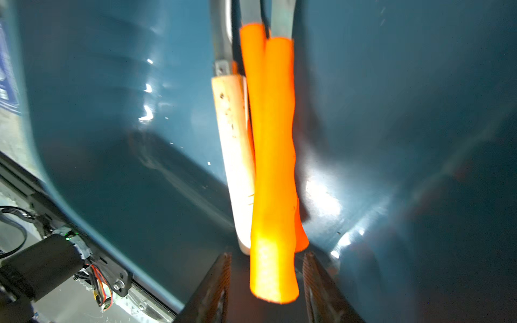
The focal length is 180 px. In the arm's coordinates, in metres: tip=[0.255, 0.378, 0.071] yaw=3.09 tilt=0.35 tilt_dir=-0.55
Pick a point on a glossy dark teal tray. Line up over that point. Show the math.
Glossy dark teal tray: pixel (97, 126)
Going straight down, the gripper lands at: (270, 247)
Error right in the image ~ -0.151 m
Error up in the image ~ 0.056 m
Image right, in the arm's axes = (cos(yaw), sin(yaw)) = (cos(3.09), sin(3.09)) = (-0.999, 0.052)
Image up, in the arm's axes = (-sin(yaw), cos(yaw)) = (-0.052, -0.999)
Move = error right * image right + error up * image up = -0.151 * (-0.999, 0.052) + 0.056 * (-0.052, -0.999) = (0.148, -0.064) m
Goal = tip + move = (0.255, 0.378) + (0.148, -0.064) = (0.403, 0.314) m
Length of the move = sqrt(0.148**2 + (-0.064)**2) = 0.161 m
Lined up before the move (within 0.02 m)? 0.161 >= 0.02, so no
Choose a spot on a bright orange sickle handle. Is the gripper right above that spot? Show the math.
Bright orange sickle handle: pixel (275, 182)
Going straight down, the gripper lands at: (270, 247)
Error right in the image ~ -0.002 m
Error up in the image ~ 0.032 m
Image right, in the arm's axes = (cos(yaw), sin(yaw)) = (cos(3.09), sin(3.09)) = (-0.999, 0.052)
Image up, in the arm's axes = (-sin(yaw), cos(yaw)) = (-0.052, -0.999)
Move = error right * image right + error up * image up = -0.002 * (-0.999, 0.052) + 0.032 * (-0.052, -0.999) = (0.000, -0.032) m
Goal = tip + move = (0.255, 0.378) + (0.000, -0.032) = (0.255, 0.346) m
Length of the move = sqrt(0.000**2 + (-0.032)**2) = 0.032 m
Lined up (within 0.02 m)? 0.032 >= 0.02, so no
